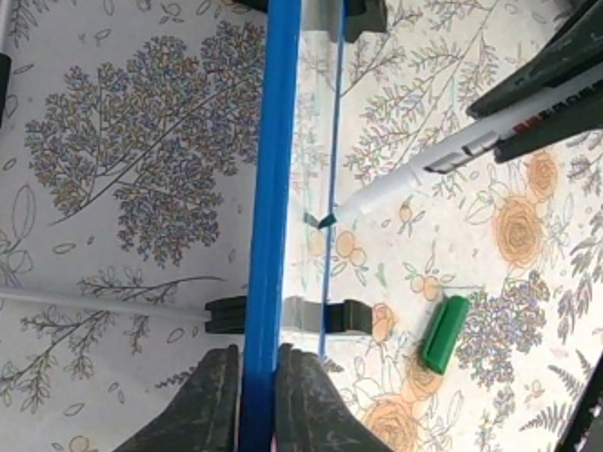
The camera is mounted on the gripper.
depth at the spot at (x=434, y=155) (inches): 9.7
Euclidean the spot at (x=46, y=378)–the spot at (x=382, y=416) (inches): 6.7
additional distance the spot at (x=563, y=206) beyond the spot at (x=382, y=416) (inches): 3.8
